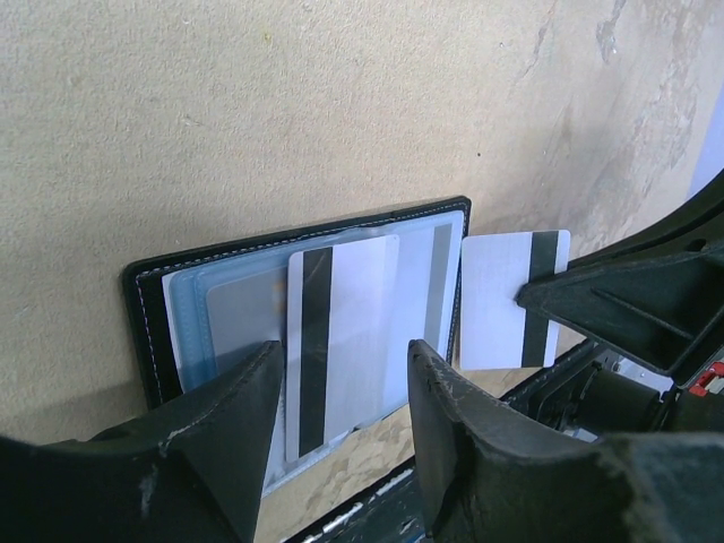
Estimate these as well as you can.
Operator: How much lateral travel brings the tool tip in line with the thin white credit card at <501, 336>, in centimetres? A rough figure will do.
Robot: right: 8
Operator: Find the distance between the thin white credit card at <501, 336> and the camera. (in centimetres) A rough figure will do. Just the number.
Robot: 24
